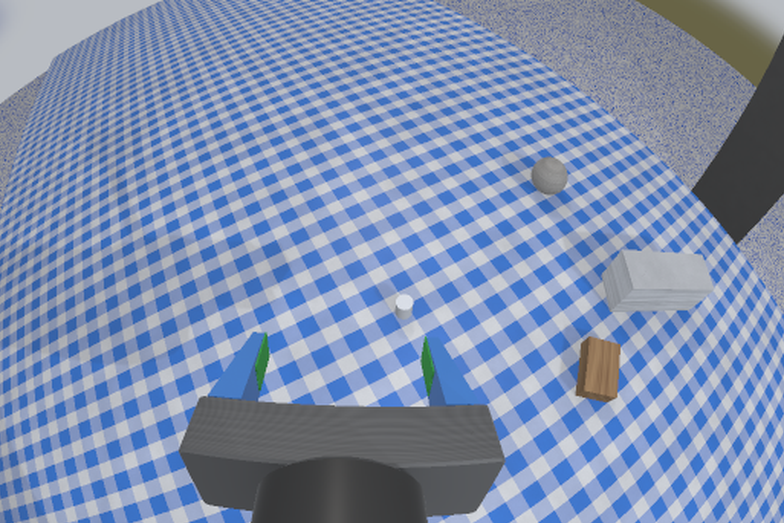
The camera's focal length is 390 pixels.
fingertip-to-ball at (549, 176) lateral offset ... Right 20 centimetres.
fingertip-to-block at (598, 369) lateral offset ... Right 20 centimetres.
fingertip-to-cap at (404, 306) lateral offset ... Right 4 centimetres.
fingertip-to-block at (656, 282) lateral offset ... Right 27 centimetres.
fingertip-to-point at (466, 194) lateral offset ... Right 12 centimetres.
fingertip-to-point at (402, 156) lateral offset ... Right 6 centimetres.
